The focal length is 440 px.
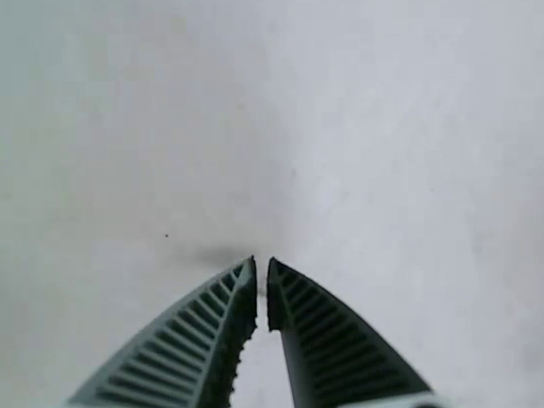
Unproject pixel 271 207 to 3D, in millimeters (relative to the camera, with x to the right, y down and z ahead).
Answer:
(0, 1, 127)

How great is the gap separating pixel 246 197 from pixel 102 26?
0.058 metres

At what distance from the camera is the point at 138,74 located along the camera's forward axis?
118mm

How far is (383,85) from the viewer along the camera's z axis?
121 millimetres

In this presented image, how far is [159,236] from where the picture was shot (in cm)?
12.7

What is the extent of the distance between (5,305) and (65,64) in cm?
6.9

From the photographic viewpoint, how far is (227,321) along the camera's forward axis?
0.329 feet

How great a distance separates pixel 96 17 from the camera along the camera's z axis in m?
0.115

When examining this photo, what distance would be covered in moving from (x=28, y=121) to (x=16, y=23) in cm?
2.5

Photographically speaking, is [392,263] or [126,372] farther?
[392,263]

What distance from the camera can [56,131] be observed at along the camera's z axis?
0.395ft

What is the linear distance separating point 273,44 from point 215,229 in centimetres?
5.3

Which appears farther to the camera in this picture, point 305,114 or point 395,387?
point 305,114

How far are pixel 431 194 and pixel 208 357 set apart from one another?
0.077 metres

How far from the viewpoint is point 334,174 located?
126mm

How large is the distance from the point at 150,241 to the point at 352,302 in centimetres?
6.2

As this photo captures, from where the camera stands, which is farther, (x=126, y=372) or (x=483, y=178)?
(x=483, y=178)

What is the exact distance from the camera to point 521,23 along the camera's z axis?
4.72 inches

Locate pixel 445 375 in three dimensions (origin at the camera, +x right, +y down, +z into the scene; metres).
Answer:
(0.054, 0.053, 0.139)

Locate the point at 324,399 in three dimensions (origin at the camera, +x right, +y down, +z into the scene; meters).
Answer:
(0.010, 0.036, 0.082)

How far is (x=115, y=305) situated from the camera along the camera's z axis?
5.12 inches
